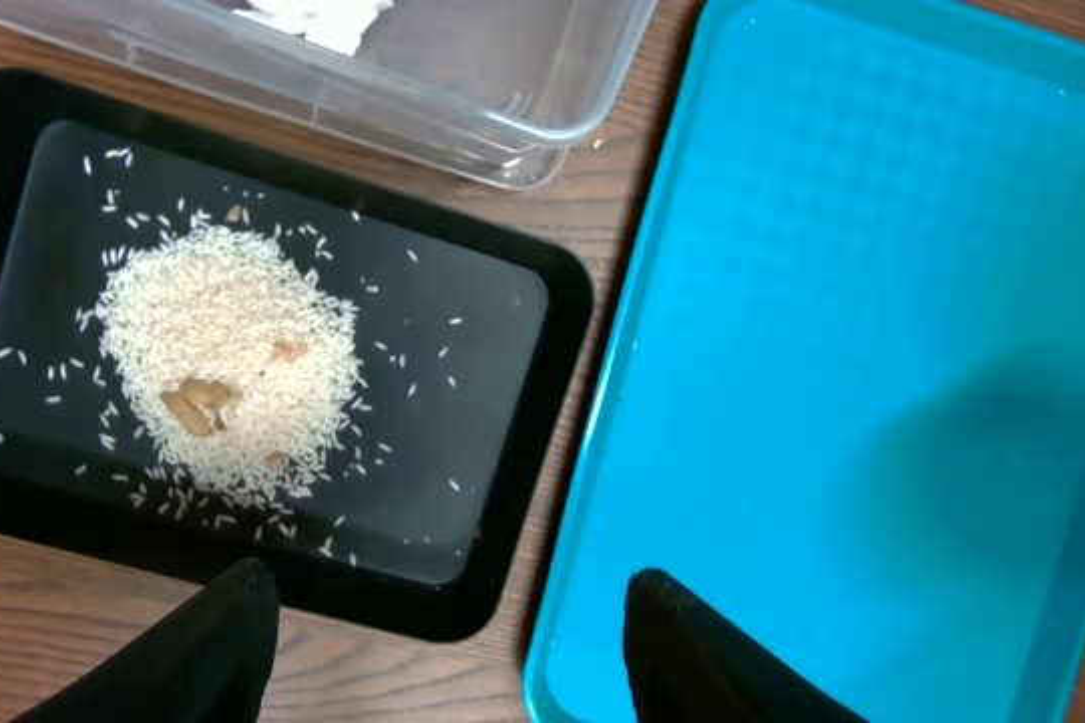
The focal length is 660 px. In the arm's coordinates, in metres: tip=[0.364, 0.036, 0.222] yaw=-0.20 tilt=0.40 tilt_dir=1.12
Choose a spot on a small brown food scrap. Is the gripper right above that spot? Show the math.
Small brown food scrap: at (185, 412)
Going straight down, the gripper lands at: (403, 400)
Gap right in the picture: about -0.101 m
Gap up in the picture: about -0.005 m
Picture right, in the arm's axes = (cos(yaw), sin(yaw)) = (cos(-0.20), sin(-0.20)) = (0.980, -0.199)
Picture up, in the arm's axes = (-sin(yaw), cos(yaw)) = (0.199, 0.980)
Move = gap right * picture right + gap up * picture up = -0.101 * (0.980, -0.199) + (-0.005) * (0.199, 0.980) = (-0.100, 0.015) m
Target = tip + move = (0.364, 0.036) + (-0.100, 0.015) = (0.264, 0.051) m
Distance to move = sqrt((-0.100)^2 + 0.015^2) = 0.101 m
Lined up (within 0.02 m)? 0.101 >= 0.02, so no
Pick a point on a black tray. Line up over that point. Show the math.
Black tray: at (21, 229)
Going straight down, the gripper lands at: (403, 400)
Gap right in the picture: about -0.173 m
Gap up in the picture: about 0.078 m
Picture right, in the arm's axes = (cos(yaw), sin(yaw)) = (cos(-0.20), sin(-0.20)) = (0.980, -0.199)
Picture up, in the arm's axes = (-sin(yaw), cos(yaw)) = (0.199, 0.980)
Move = gap right * picture right + gap up * picture up = -0.173 * (0.980, -0.199) + 0.078 * (0.199, 0.980) = (-0.154, 0.111) m
Target = tip + move = (0.364, 0.036) + (-0.154, 0.111) = (0.210, 0.147) m
Distance to move = sqrt((-0.154)^2 + 0.111^2) = 0.190 m
Already lined up (within 0.02 m)? 0.190 >= 0.02, so no
